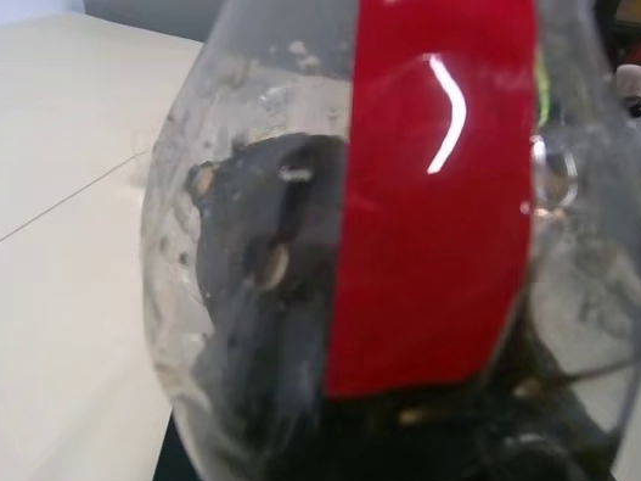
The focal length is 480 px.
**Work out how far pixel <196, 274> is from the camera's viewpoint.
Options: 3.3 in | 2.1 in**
3.3 in

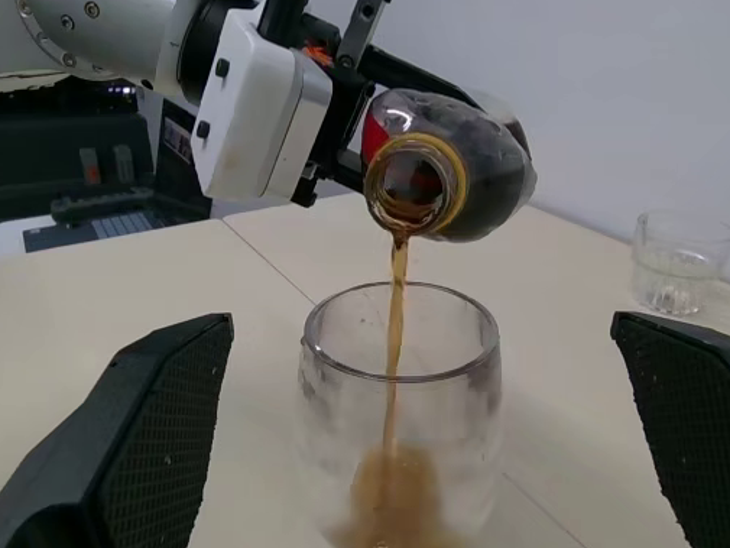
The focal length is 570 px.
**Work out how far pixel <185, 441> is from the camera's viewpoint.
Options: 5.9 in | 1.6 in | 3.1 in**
3.1 in

